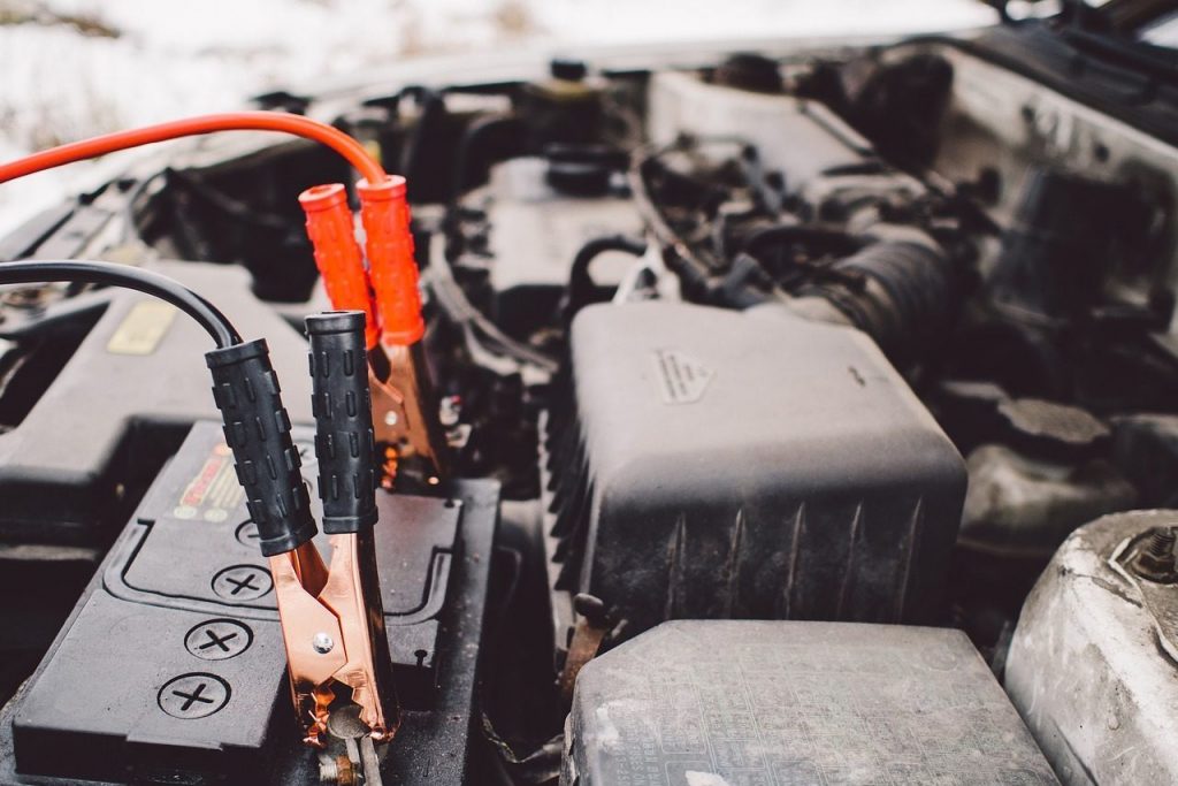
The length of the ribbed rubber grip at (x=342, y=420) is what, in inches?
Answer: About 3.4 inches
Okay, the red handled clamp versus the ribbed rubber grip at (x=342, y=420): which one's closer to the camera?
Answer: The ribbed rubber grip
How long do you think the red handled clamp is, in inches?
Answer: About 5.9 inches
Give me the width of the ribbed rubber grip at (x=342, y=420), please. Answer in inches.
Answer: About 0.9 inches
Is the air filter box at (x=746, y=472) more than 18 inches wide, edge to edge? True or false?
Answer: False
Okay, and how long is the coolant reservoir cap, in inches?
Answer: About 2.6 inches
